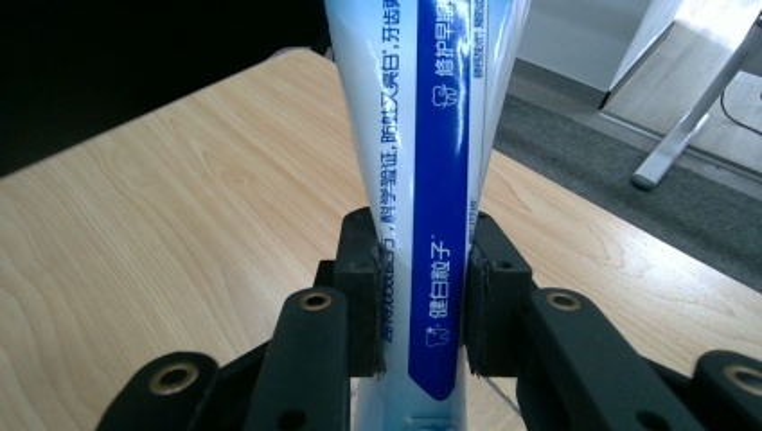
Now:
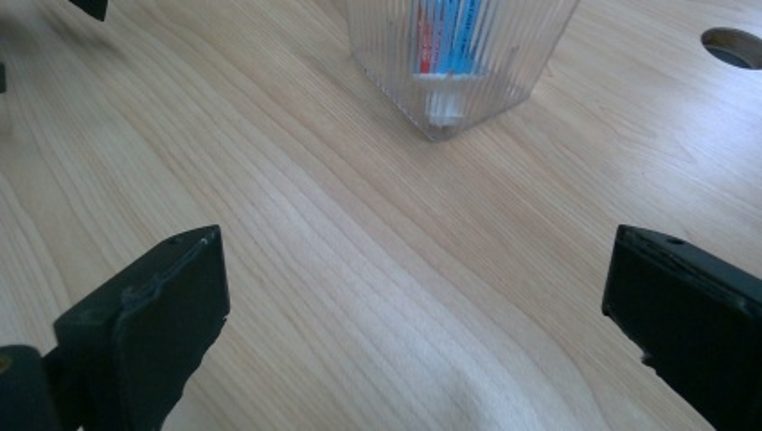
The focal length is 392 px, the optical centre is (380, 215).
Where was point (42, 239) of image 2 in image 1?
out of view
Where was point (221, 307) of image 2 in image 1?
on the gripper
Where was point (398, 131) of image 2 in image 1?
out of view
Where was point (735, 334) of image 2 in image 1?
on the gripper
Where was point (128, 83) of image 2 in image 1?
out of view
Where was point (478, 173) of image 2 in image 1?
out of view
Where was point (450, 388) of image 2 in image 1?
out of view
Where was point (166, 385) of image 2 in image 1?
on the gripper
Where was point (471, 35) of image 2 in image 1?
out of view
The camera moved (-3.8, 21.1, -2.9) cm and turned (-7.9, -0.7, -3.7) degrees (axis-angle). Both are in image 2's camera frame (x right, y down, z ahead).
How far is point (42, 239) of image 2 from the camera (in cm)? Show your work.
Match in image 1: out of view, so can't triangulate
Estimated depth: about 19.0 cm
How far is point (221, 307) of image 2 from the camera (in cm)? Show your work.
Match in image 1: it moves with the camera, so can't triangulate
Estimated depth: about 8.3 cm
